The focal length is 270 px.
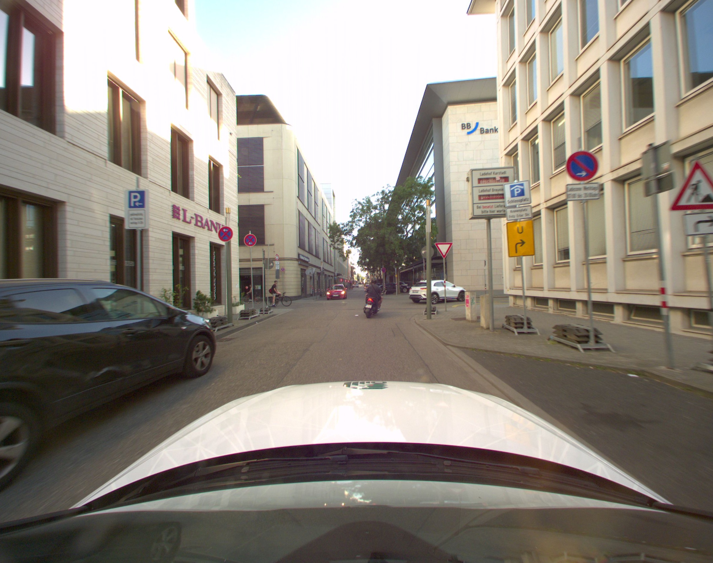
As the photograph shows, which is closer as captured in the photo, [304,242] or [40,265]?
[40,265]

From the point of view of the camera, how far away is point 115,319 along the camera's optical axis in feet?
10.5

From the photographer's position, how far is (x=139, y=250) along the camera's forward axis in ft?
28.8

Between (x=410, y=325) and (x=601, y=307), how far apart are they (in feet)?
18.5

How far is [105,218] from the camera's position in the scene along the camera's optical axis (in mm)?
7379

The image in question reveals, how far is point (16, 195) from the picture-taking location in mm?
5669

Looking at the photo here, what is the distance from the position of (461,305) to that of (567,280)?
6.86 meters

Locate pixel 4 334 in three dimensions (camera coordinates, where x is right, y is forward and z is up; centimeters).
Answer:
(-289, 216, -44)

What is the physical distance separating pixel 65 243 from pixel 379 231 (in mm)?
20838

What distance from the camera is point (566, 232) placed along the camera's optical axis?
908cm

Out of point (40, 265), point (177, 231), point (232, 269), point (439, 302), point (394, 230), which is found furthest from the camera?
point (394, 230)

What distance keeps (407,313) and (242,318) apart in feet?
24.8

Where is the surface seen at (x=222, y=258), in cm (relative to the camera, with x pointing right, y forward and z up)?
(-710, 1367, 109)

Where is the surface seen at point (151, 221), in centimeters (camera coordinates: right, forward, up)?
(-484, 615, 132)

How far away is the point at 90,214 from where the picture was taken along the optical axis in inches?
275

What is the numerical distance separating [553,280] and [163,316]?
1151 cm

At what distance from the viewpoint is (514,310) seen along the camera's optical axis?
11249 millimetres

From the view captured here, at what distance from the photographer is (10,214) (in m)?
5.76

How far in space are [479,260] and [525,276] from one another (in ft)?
66.3

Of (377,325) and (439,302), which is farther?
(439,302)

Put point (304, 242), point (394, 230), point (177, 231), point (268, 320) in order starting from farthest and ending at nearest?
point (304, 242) → point (394, 230) → point (268, 320) → point (177, 231)

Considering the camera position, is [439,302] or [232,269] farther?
[439,302]

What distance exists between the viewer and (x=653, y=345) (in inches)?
201
